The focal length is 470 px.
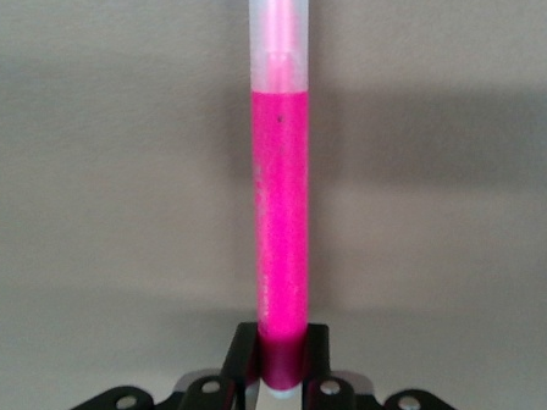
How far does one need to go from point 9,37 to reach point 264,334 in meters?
0.12

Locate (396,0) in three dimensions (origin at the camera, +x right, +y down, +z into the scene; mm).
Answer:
(34, -57, 127)

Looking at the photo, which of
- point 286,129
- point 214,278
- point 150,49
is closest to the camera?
point 286,129

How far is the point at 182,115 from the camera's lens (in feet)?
0.48

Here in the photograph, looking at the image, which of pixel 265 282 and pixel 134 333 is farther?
pixel 134 333

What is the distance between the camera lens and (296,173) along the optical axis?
12.2cm

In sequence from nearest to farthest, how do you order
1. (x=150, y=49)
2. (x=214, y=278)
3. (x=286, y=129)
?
(x=286, y=129) → (x=150, y=49) → (x=214, y=278)

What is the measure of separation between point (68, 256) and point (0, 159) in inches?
1.51

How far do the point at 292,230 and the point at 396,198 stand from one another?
4.1 cm

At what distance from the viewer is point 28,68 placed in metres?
0.15

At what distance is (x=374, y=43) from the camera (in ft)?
0.43

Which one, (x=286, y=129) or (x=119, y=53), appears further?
(x=119, y=53)

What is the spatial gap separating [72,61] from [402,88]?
9.8cm

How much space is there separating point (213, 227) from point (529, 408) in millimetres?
137

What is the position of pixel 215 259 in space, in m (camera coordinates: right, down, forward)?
(-0.019, 0.018, 0.164)

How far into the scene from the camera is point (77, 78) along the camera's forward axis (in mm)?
146

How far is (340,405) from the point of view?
11.2cm

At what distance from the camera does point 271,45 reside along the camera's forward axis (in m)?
0.11

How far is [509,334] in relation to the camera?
16.3 centimetres

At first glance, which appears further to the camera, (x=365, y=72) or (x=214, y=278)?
(x=214, y=278)

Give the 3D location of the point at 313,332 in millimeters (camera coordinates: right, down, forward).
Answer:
(13, 40, 151)

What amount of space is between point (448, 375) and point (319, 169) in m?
0.09

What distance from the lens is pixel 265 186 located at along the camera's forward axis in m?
0.12
